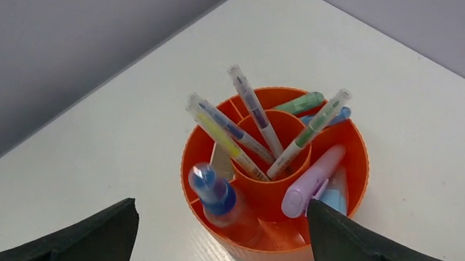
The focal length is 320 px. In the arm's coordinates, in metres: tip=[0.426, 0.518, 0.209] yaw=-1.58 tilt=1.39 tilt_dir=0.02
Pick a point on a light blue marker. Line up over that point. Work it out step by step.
Light blue marker: at (337, 194)
Where the gripper would land: (246, 255)
Error right in the image ~ 0.068 m
Error up in the image ~ 0.037 m
Image right, in the arm's axes = (cos(yaw), sin(yaw)) = (cos(-1.58), sin(-1.58)) = (-0.009, -1.000)
Image up, in the arm's axes = (-sin(yaw), cos(yaw)) = (1.000, -0.009)
Move = error right * image right + error up * image up = 0.068 * (-0.009, -1.000) + 0.037 * (1.000, -0.009) = (0.036, -0.068) m
New position = tip + move = (0.426, 0.518) + (0.036, -0.068) = (0.462, 0.450) m
Distance to move = sqrt(0.036**2 + (-0.068)**2) = 0.077 m
Lined up to begin with (within 0.02 m)? 0.077 >= 0.02, so no
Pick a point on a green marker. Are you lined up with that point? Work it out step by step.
Green marker: at (298, 103)
Where the gripper would land: (246, 255)
Error right in the image ~ 0.048 m
Error up in the image ~ 0.115 m
Image right, in the arm's axes = (cos(yaw), sin(yaw)) = (cos(-1.58), sin(-1.58)) = (-0.009, -1.000)
Image up, in the arm's axes = (-sin(yaw), cos(yaw)) = (1.000, -0.009)
Move = error right * image right + error up * image up = 0.048 * (-0.009, -1.000) + 0.115 * (1.000, -0.009) = (0.115, -0.049) m
New position = tip + move = (0.426, 0.518) + (0.115, -0.049) = (0.541, 0.469) m
Distance to move = sqrt(0.115**2 + (-0.049)**2) = 0.125 m
Lined up (within 0.02 m)? 0.125 >= 0.02, so no
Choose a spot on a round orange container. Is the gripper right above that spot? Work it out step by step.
Round orange container: at (268, 253)
Where the gripper would land: (246, 255)
Error right in the image ~ 0.017 m
Error up in the image ~ -0.002 m
Image right, in the arm's axes = (cos(yaw), sin(yaw)) = (cos(-1.58), sin(-1.58)) = (-0.009, -1.000)
Image up, in the arm's axes = (-sin(yaw), cos(yaw)) = (1.000, -0.009)
Move = error right * image right + error up * image up = 0.017 * (-0.009, -1.000) + (-0.002) * (1.000, -0.009) = (-0.002, -0.017) m
New position = tip + move = (0.426, 0.518) + (-0.002, -0.017) = (0.424, 0.501) m
Distance to move = sqrt((-0.002)**2 + (-0.017)**2) = 0.017 m
Lined up (within 0.02 m)? 0.017 < 0.02, so yes
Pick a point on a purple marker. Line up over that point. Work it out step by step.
Purple marker: at (313, 181)
Where the gripper would land: (246, 255)
Error right in the image ~ 0.050 m
Error up in the image ~ 0.038 m
Image right, in the arm's axes = (cos(yaw), sin(yaw)) = (cos(-1.58), sin(-1.58)) = (-0.009, -1.000)
Image up, in the arm's axes = (-sin(yaw), cos(yaw)) = (1.000, -0.009)
Move = error right * image right + error up * image up = 0.050 * (-0.009, -1.000) + 0.038 * (1.000, -0.009) = (0.038, -0.050) m
New position = tip + move = (0.426, 0.518) + (0.038, -0.050) = (0.464, 0.468) m
Distance to move = sqrt(0.038**2 + (-0.050)**2) = 0.063 m
Lined up to begin with (within 0.02 m)? 0.063 >= 0.02, so no
